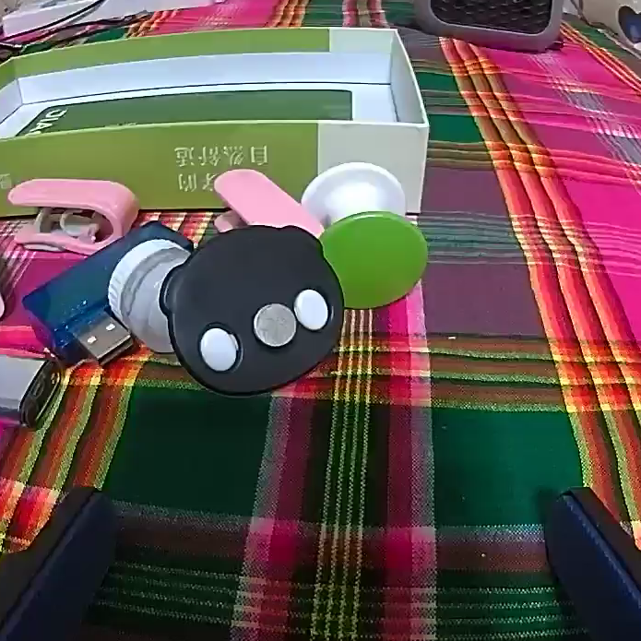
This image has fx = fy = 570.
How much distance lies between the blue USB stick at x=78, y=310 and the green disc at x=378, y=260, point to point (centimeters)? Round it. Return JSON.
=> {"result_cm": 8}
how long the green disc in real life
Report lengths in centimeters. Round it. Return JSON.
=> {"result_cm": 4}
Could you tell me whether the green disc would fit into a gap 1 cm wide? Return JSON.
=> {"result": false}
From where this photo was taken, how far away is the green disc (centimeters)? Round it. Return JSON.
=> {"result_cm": 15}
